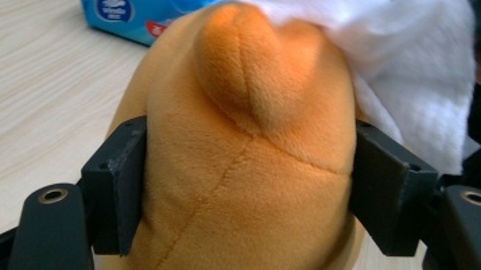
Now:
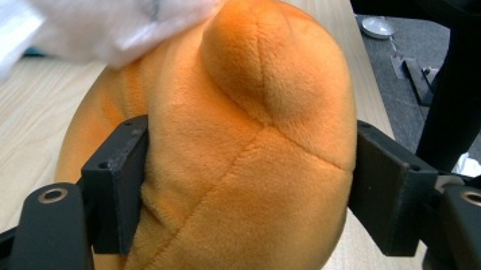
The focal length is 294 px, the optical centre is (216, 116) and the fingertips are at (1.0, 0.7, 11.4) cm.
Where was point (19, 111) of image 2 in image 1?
[100, 83]
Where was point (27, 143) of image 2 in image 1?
[103, 116]
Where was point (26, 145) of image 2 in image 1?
[102, 116]
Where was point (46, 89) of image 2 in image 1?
[127, 71]
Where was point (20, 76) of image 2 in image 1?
[105, 51]
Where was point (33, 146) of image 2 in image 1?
[107, 119]
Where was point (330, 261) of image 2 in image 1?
out of view
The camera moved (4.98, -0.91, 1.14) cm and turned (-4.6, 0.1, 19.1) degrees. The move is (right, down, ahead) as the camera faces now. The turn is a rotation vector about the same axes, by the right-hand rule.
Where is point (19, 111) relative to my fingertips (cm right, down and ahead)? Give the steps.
Same point in image 1: (100, 83)
Lens distortion: small
With the camera's turn undone = (100, 83) rotated by (4.6, -0.1, -19.1) degrees = (90, 100)
Disparity in x = 90 - 19 = 71 px
Pixels from centre = 90 - 216 = -126 px
Depth = (focal length * move right - pixels from centre * move ahead) / disparity = (294 * 4.98 - (-126) * 1.14) / 71 = (1464.12 - (-143.64)) / 71 = 1607.76 / 71 = 22.6 cm
Right of the camera ~ -15.4 cm
Down from the camera ~ -0.4 cm
Offset = (right, down, depth) - fingertips = (-15.4, -0.4, 22.6) - (1.0, 0.7, 11.4) = (-16.4, -1.1, 11.2) cm
Between the fingers? no
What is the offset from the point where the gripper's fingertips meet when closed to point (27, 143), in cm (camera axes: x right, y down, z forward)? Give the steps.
Same point in image 1: (103, 116)
Lens distortion: small
With the camera's turn undone = (103, 116) rotated by (4.6, -0.1, -19.1) degrees = (105, 130)
Disparity in x = 105 - 27 = 78 px
Pixels from centre = 105 - 216 = -111 px
Depth = (focal length * move right - pixels from centre * move ahead) / disparity = (294 * 4.98 - (-111) * 1.14) / 78 = (1464.12 - (-126.54)) / 78 = 1590.66 / 78 = 20.4 cm
Right of the camera ~ -13.3 cm
Down from the camera ~ 1.9 cm
Offset = (right, down, depth) - fingertips = (-13.3, 1.9, 20.4) - (1.0, 0.7, 11.4) = (-14.3, 1.2, 9.0) cm
Between the fingers? no
